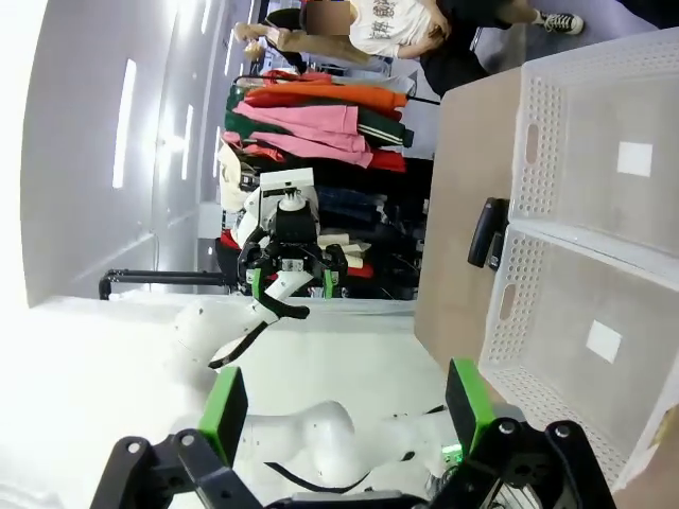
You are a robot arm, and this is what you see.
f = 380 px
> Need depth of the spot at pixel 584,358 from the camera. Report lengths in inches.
roughly 15.5 in
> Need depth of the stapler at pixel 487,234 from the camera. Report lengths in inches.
roughly 22.6 in
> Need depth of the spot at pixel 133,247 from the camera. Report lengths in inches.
roughly 126.1 in
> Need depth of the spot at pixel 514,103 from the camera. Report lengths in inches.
roughly 21.7 in
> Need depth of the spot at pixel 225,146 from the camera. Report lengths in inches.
roughly 69.8 in
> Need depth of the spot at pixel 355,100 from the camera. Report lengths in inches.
roughly 66.5 in
